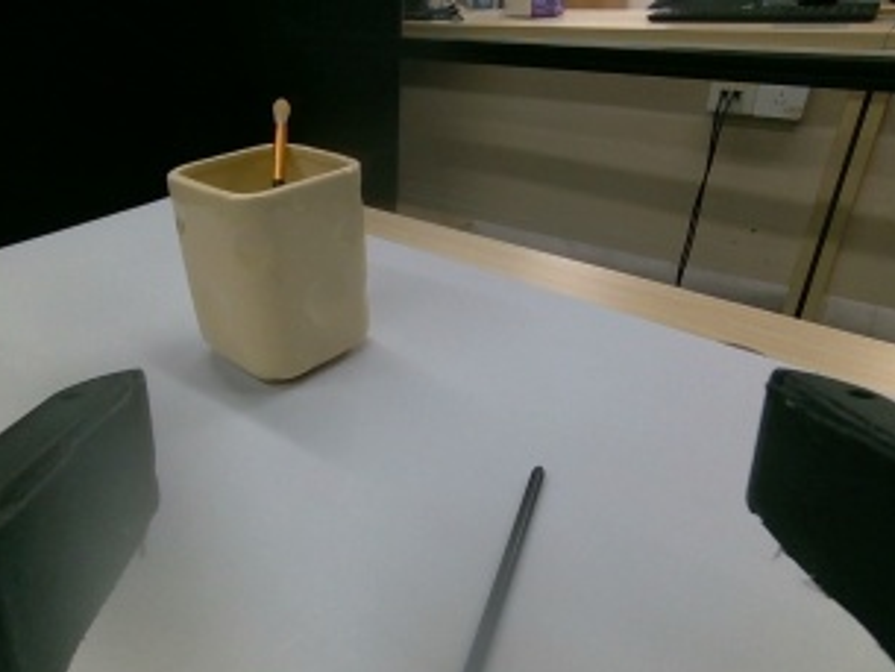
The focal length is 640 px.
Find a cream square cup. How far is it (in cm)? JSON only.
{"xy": [274, 242], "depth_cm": 31.1}
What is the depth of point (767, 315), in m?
0.441
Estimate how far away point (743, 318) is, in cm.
44.0
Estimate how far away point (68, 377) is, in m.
0.375
